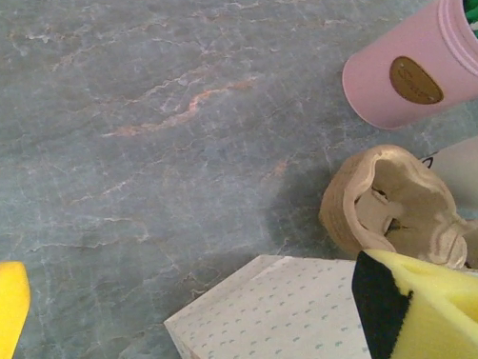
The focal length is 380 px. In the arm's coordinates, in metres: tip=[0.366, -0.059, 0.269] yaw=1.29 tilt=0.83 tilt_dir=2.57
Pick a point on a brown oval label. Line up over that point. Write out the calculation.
Brown oval label: at (412, 83)
Where the gripper would land: (105, 263)
Offset right in the picture ~ 0.277 m
Offset up in the picture ~ 0.164 m
Picture right, in the arm's axes = (cos(yaw), sin(yaw)) = (cos(1.29), sin(1.29)) = (0.277, 0.961)
Picture up, in the arm's axes = (-sin(yaw), cos(yaw)) = (-0.961, 0.277)
Move = offset right * picture right + offset up * picture up = 0.277 * (0.277, 0.961) + 0.164 * (-0.961, 0.277) = (-0.081, 0.312) m
Target = tip + move = (0.366, -0.059) + (-0.081, 0.312) = (0.285, 0.253) m
Length of the move = sqrt((-0.081)**2 + 0.312**2) = 0.322 m
Lined up to begin with (within 0.02 m)? 0.322 >= 0.02, so no
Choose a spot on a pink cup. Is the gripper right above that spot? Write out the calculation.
Pink cup: at (428, 66)
Where the gripper would land: (105, 263)
Offset right in the picture ~ 0.272 m
Offset up in the picture ~ 0.169 m
Picture right, in the arm's axes = (cos(yaw), sin(yaw)) = (cos(1.29), sin(1.29)) = (0.277, 0.961)
Picture up, in the arm's axes = (-sin(yaw), cos(yaw)) = (-0.961, 0.277)
Move = offset right * picture right + offset up * picture up = 0.272 * (0.277, 0.961) + 0.169 * (-0.961, 0.277) = (-0.087, 0.308) m
Target = tip + move = (0.366, -0.059) + (-0.087, 0.308) = (0.279, 0.249) m
Length of the move = sqrt((-0.087)**2 + 0.308**2) = 0.320 m
Lined up (within 0.02 m)? 0.320 >= 0.02, so no
